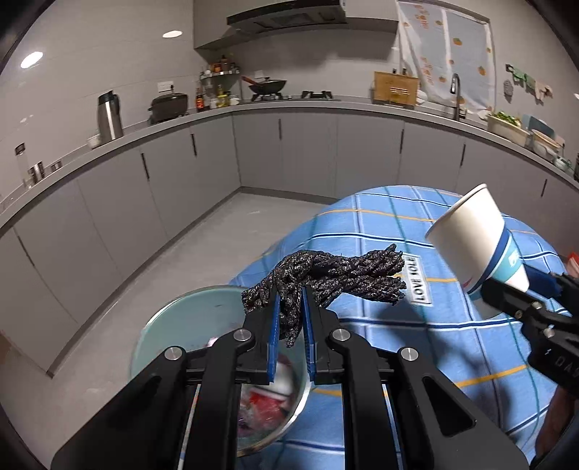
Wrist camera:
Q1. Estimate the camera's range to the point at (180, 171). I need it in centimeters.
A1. 122.4 centimeters

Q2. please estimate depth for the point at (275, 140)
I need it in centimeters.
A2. 151.6 centimeters

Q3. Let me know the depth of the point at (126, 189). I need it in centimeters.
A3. 89.1 centimeters

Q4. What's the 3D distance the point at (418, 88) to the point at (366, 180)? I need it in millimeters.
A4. 1006 millimeters

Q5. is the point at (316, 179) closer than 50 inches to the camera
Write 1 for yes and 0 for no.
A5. 0

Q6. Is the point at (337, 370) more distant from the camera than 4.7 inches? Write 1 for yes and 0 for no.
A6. 0

